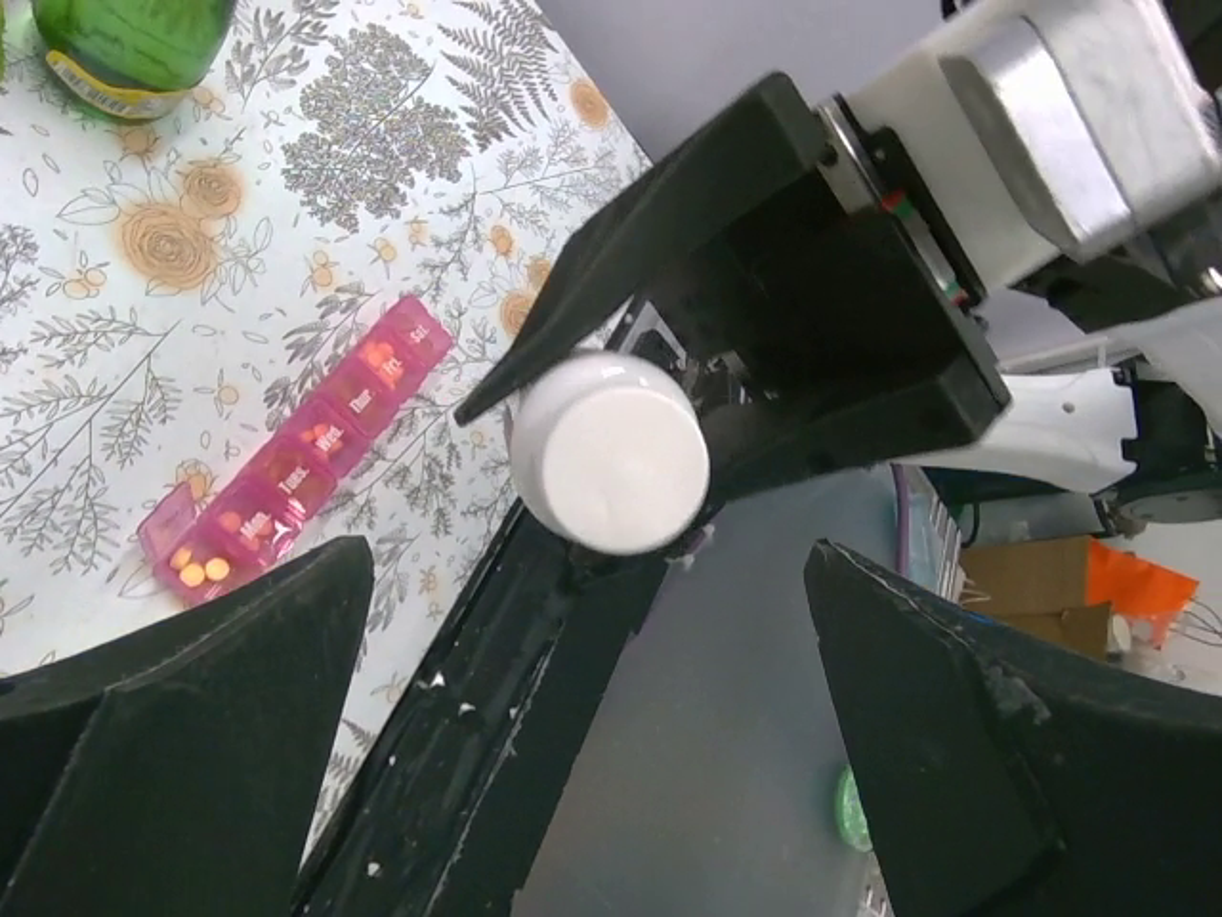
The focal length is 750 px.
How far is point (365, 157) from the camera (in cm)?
44.8
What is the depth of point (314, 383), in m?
0.402
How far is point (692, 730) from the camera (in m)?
0.563
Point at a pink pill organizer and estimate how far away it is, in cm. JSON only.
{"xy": [210, 553], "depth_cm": 34.3}
